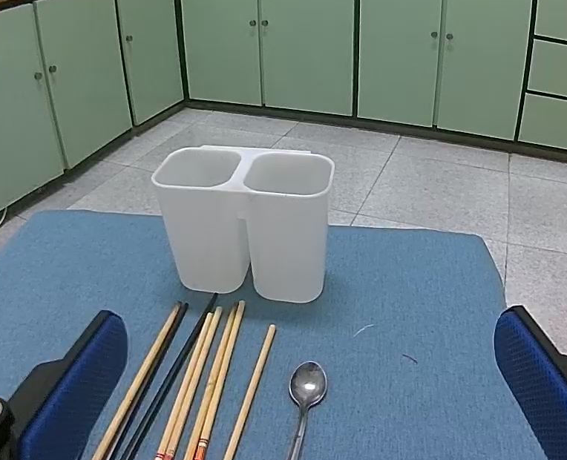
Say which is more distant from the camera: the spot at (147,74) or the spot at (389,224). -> The spot at (147,74).
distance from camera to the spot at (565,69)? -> 1.47 m.
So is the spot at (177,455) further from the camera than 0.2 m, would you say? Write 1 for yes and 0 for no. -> 1
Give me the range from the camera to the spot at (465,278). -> 0.44 m.
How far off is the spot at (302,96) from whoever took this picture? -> 2.07 m.
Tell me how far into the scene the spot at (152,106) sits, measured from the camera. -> 2.10 m.
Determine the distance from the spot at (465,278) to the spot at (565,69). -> 1.55 m.
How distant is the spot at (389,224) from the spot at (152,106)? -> 1.33 m.
